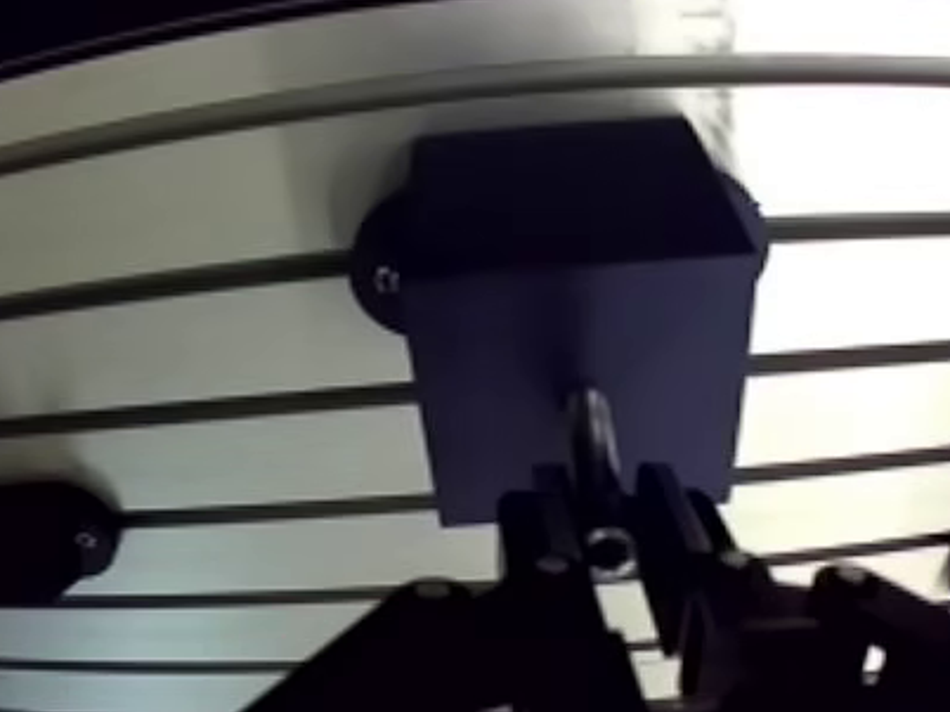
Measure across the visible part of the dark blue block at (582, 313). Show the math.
True size ≈ 7.6 cm
Opposite edges: (399, 335), (754, 294)
Apparent size = √((754 − 399)² + (335 − 294)²) = 357 px
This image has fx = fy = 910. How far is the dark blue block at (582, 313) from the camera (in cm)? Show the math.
Distance = focal length × true size / apparent size = 910 × 7.6 / 357 = 19.4 cm
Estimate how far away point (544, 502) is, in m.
0.16
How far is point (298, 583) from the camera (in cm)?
35.5
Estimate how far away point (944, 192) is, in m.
0.24
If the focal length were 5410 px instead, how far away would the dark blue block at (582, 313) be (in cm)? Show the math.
Distance = focal length × true size / apparent size = 5410 × 7.6 / 357 = 115.2 cm
